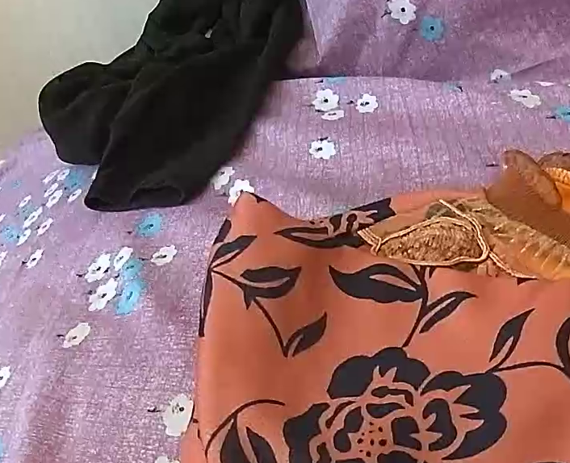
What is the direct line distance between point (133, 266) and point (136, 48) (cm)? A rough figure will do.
roughly 37 cm
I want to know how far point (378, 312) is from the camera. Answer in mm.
roughly 186 mm
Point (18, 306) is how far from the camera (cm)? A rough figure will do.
roughly 34 cm
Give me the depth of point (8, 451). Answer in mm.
roughly 221 mm
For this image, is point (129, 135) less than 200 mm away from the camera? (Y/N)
N
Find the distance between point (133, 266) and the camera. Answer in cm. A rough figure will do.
roughly 31 cm
